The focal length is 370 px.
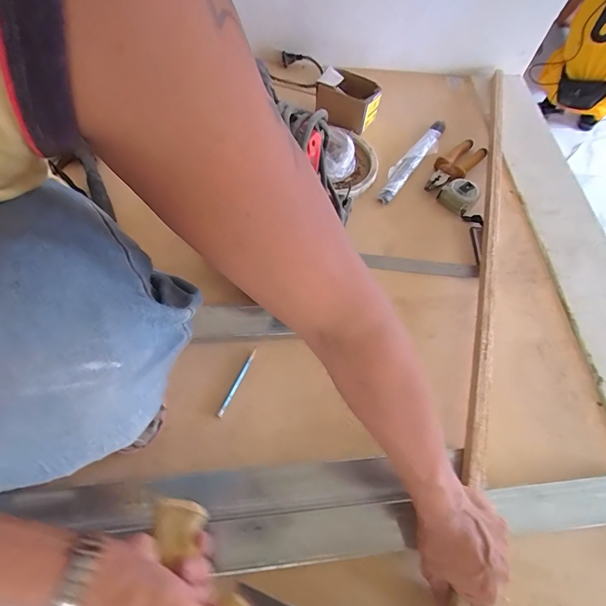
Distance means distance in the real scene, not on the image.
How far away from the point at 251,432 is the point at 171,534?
156 millimetres

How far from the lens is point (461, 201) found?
0.69 metres

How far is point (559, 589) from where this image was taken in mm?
431

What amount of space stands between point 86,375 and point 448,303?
1.879 ft

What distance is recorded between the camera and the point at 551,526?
17.32 inches

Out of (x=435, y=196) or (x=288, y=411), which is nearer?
(x=288, y=411)

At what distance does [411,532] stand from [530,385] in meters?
0.29

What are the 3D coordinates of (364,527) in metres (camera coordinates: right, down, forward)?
(0.070, 0.256, 0.418)

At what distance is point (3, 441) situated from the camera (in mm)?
133

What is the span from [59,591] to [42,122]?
0.34 meters

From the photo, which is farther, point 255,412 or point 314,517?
point 255,412

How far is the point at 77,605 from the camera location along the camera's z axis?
11.00 inches

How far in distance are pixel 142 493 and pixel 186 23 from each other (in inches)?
18.18

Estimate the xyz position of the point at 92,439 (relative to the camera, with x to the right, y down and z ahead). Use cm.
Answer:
(-9.4, 6.1, 16.3)

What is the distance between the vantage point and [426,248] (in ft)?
2.14

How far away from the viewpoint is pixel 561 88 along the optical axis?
6.403 feet

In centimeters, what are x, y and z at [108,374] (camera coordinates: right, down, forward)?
(-8.2, 3.0, 15.5)

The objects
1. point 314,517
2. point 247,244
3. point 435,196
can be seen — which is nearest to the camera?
point 247,244

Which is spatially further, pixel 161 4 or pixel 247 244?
pixel 247 244

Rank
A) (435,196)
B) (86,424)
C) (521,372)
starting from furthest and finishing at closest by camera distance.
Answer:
1. (435,196)
2. (521,372)
3. (86,424)

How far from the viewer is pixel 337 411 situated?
50.9cm

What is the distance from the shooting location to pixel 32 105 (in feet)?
0.38

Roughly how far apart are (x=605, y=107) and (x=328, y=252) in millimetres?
2807
